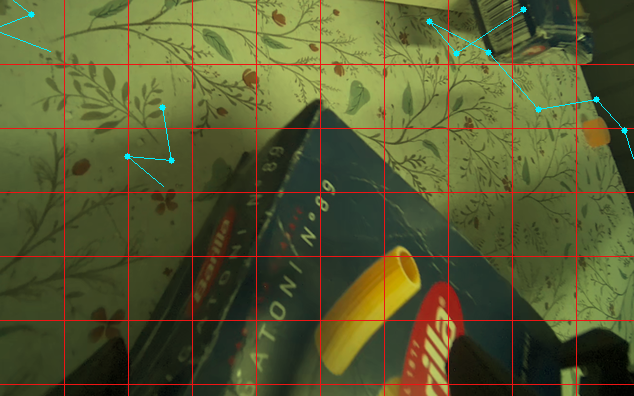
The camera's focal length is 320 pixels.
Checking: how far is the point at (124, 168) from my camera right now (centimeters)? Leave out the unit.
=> 14.7
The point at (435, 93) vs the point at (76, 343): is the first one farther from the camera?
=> Yes.
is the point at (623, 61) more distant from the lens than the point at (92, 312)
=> Yes.
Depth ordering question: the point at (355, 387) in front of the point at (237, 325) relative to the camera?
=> No.
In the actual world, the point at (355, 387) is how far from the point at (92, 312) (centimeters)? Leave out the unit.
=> 10.9
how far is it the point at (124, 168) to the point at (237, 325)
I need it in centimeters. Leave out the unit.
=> 9.8
